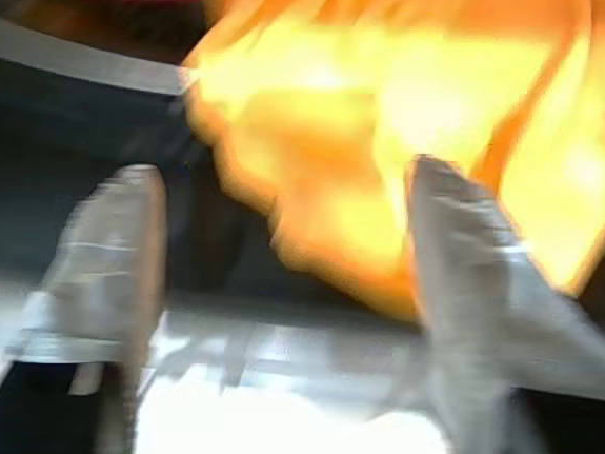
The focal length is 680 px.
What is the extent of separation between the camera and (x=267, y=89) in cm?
24.3

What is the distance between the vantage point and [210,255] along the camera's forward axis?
0.908 ft

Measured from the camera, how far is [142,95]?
0.945 ft

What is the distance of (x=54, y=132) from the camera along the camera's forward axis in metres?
0.28

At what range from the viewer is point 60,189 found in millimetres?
280

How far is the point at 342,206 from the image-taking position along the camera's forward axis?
239 mm

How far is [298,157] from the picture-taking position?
243 millimetres

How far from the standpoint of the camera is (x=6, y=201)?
0.27 m

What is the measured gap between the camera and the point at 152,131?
288mm
